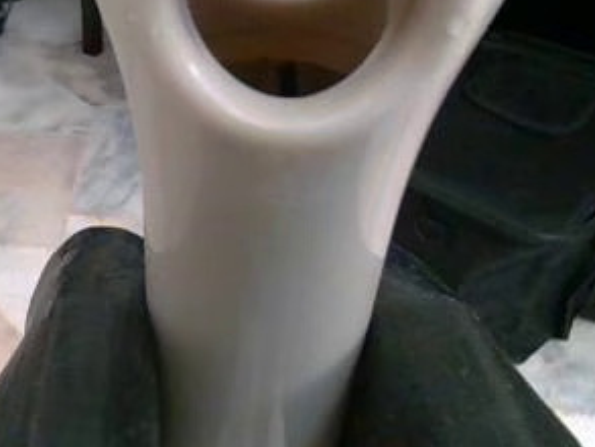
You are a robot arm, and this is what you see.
In this picture, how far from the camera is the cream broom handle at x=277, y=242? About 6.5 centimeters.
How far off is the point at x=332, y=374 from whoever took this picture? About 7.8 centimeters.
Work out how far the point at x=569, y=267 is from the camera's viewpoint. About 104.8 centimeters.
